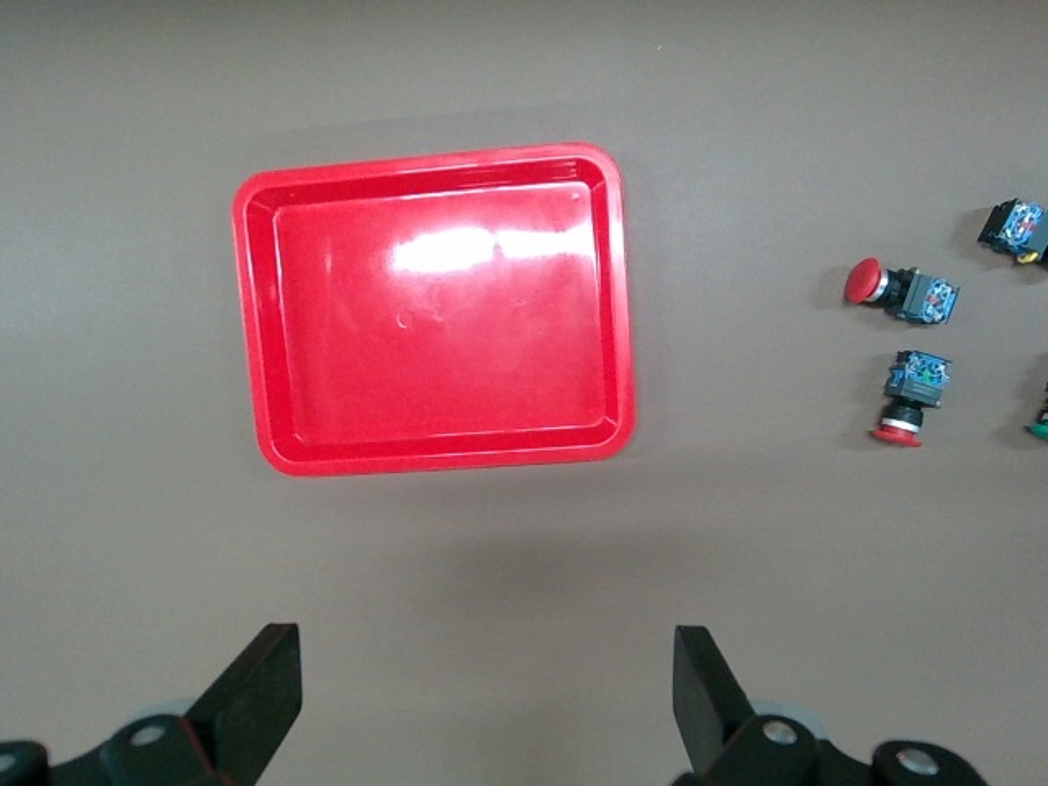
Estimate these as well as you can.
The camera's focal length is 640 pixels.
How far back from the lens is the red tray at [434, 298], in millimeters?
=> From the viewpoint of this photo, the red tray at [434, 298] is 564 millimeters away.
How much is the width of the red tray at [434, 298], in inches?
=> The breadth of the red tray at [434, 298] is about 13 inches.
